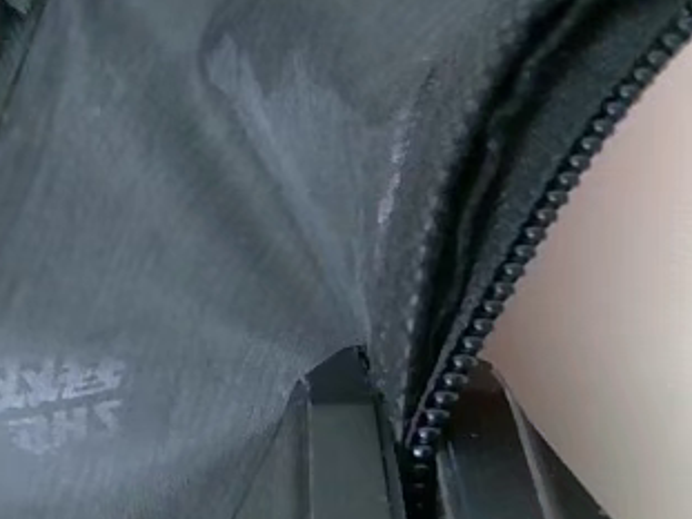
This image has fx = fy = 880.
### From where this photo was taken, how far away is the spot at pixel (299, 399) (m)?
0.075 metres.

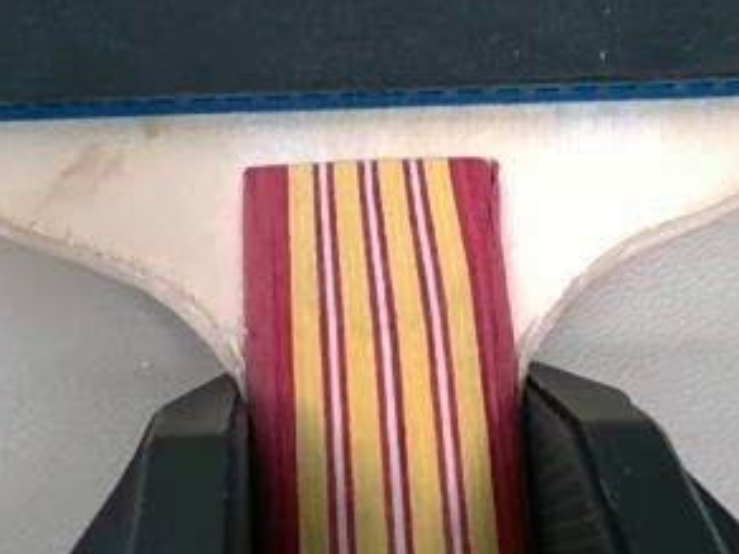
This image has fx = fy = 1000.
### From where this photo was taken, how far away is the spot at pixel (21, 264) (m)?
0.118 metres.

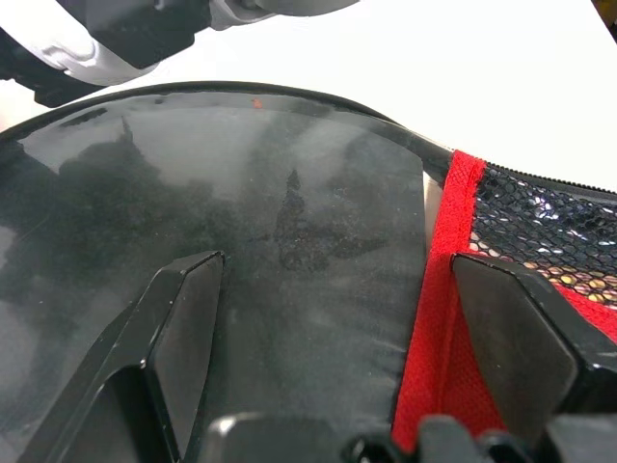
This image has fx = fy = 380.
### From where this photo was taken, how far away is the spot at pixel (383, 227) (m)?
0.120 metres.

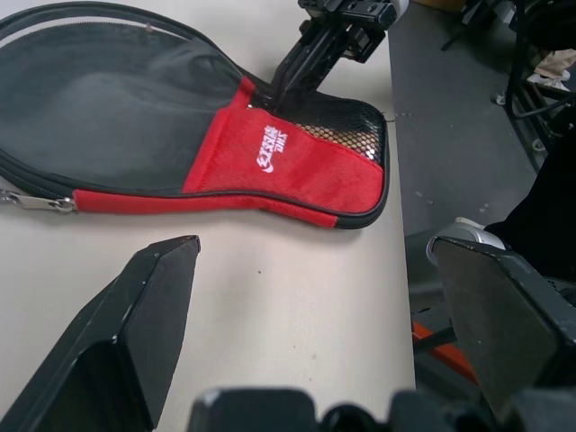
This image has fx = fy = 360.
### From where this photo was taken, how far away is the spot at pixel (186, 266) (m)?
0.094 metres.

